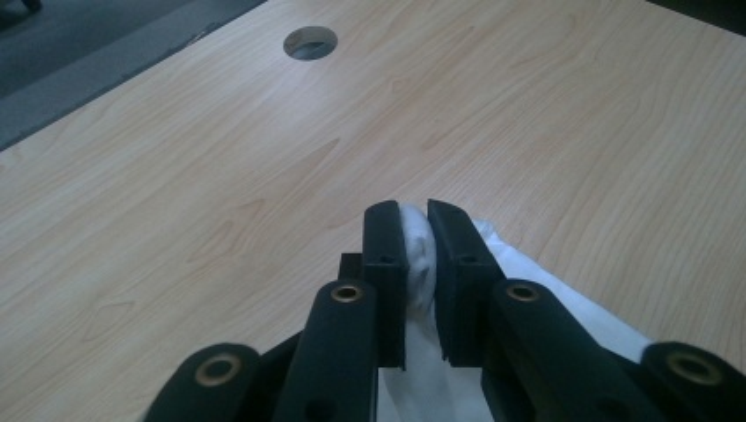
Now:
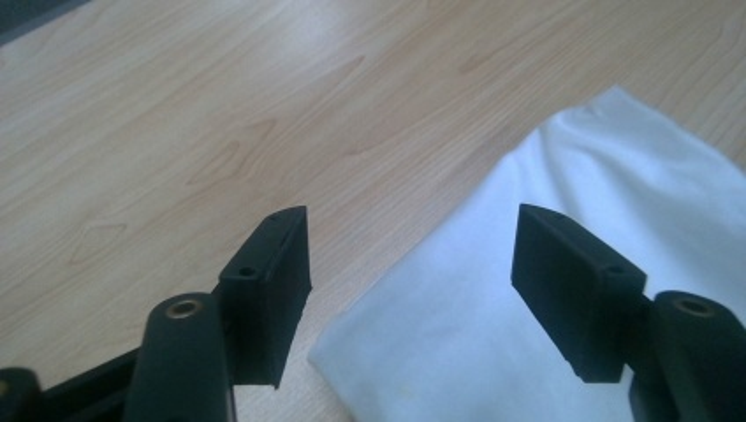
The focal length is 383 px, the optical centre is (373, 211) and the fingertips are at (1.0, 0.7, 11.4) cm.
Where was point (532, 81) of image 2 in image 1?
[483, 155]
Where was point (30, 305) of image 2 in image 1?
[48, 381]
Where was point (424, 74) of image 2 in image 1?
[392, 152]
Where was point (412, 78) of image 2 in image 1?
[382, 156]
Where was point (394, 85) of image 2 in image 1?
[367, 163]
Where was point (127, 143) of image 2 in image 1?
[133, 226]
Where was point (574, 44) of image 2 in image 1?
[518, 120]
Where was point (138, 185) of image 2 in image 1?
[143, 265]
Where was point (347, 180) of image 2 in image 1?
[327, 252]
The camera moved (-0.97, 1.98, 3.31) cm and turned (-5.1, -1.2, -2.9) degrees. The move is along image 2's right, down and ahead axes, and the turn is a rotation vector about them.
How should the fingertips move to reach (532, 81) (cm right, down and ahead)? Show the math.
Match in image 1: (483, 155)
Lens distortion: small
Corrected for the turn = (483, 155) rotated by (5.1, 1.2, 2.9) degrees = (497, 125)
Shift in y = 125 - 81 = 44 px
Pixels from centre = 125 - 211 = -86 px
Depth = (focal length · move down - pixels from centre · move ahead) / shift = (383 · 1.98 - (-86) · 3.31) / 44 = (758.34 - (-284.66)) / 44 = 1043 / 44 = 23.7 cm
Right of the camera = (x - centre x) · depth / focal length = (532 - 373) · 23.7 / 383 = 9.8 cm
Down from the camera = (y - centre y) · depth / focal length = (81 - 211) · 23.7 / 383 = -8.0 cm
Offset = (right, down, depth) - fingertips = (9.8, -8.0, 23.7) - (1.0, 0.7, 11.4) = (8.8, -8.7, 12.3) cm
Would the fingertips close on that exact spot? no
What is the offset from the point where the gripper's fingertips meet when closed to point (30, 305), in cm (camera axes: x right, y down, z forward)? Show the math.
Match in image 1: (48, 381)
Lens distortion: small
Corrected for the turn = (48, 381) rotated by (5.1, 1.2, 2.9) degrees = (65, 324)
Shift in x = 65 - 30 = 35 px
Pixels from centre = 65 - 373 = -308 px
Depth = (focal length · move right - pixels from centre · move ahead) / shift = (383 · (-0.97) - (-308) · 3.31) / 35 = (-371.51 - (-1019.48)) / 35 = 647.97 / 35 = 18.5 cm
Right of the camera = (x - centre x) · depth / focal length = (30 - 373) · 18.5 / 383 = -16.6 cm
Down from the camera = (y - centre y) · depth / focal length = (305 - 211) · 18.5 / 383 = 4.5 cm
Offset = (right, down, depth) - fingertips = (-16.6, 4.5, 18.5) - (1.0, 0.7, 11.4) = (-17.6, 3.8, 7.1) cm
Would the fingertips close on that exact spot? no
